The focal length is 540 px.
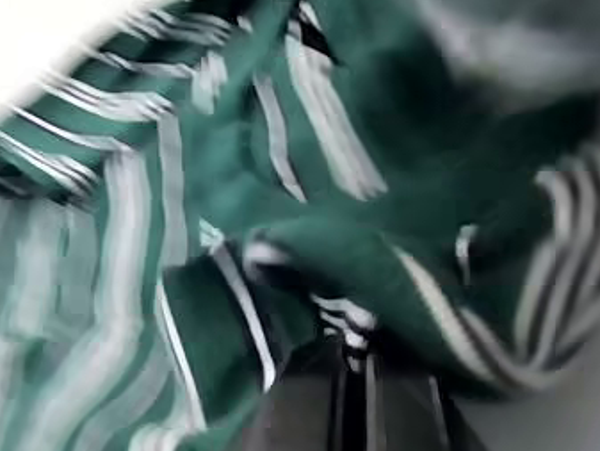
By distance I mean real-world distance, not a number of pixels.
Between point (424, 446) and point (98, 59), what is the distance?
0.251 meters

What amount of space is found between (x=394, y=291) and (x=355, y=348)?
10 mm

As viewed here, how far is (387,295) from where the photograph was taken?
0.260ft

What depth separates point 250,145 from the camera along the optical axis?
17.1 cm

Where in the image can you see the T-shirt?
(291, 241)

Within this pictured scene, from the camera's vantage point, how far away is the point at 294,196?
0.139 m

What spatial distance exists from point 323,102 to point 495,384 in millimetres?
96

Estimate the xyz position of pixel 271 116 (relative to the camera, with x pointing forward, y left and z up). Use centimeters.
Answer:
(16.7, 0.8, 3.2)

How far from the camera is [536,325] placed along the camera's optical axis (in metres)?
0.078

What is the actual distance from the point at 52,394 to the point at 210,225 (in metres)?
0.061

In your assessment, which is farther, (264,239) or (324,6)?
(324,6)

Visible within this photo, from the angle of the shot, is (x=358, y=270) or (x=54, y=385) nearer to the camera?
(x=358, y=270)

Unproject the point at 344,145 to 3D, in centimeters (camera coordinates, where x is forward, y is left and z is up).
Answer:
(13.5, -1.1, 1.9)

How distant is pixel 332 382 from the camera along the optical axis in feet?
0.228

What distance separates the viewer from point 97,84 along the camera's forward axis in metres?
0.256

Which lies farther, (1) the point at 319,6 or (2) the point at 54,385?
(1) the point at 319,6

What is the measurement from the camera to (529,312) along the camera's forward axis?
79 millimetres

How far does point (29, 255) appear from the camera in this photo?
216 millimetres
